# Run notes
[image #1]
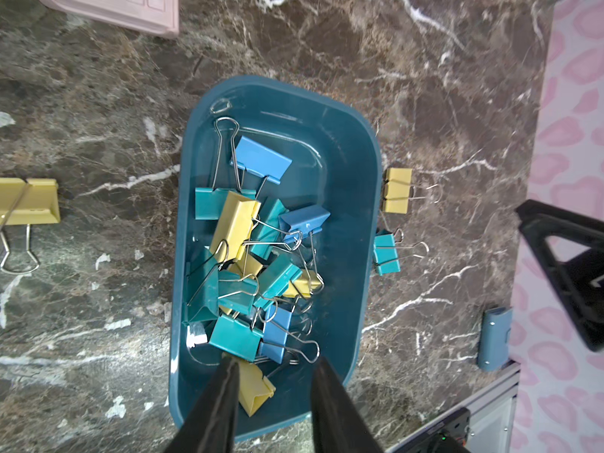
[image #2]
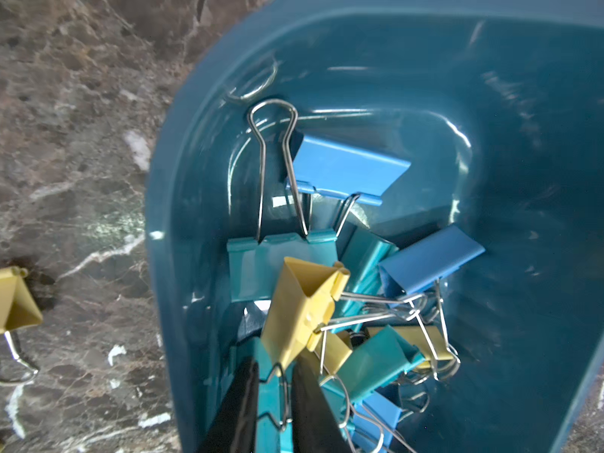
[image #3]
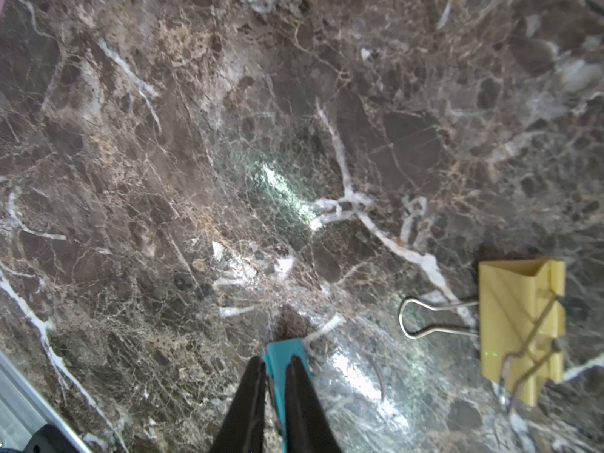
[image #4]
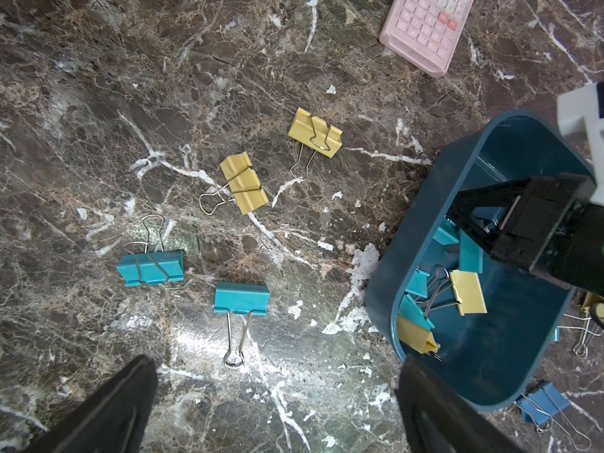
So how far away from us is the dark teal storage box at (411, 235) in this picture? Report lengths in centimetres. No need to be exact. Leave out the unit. 25
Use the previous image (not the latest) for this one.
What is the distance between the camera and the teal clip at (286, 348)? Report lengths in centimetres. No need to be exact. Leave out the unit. 14
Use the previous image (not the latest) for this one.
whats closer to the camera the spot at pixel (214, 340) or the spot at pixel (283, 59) spot at pixel (283, 59)
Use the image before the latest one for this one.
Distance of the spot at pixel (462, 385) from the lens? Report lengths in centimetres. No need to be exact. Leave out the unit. 13
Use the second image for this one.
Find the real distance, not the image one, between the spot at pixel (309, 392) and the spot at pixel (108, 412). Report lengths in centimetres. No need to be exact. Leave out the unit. 13
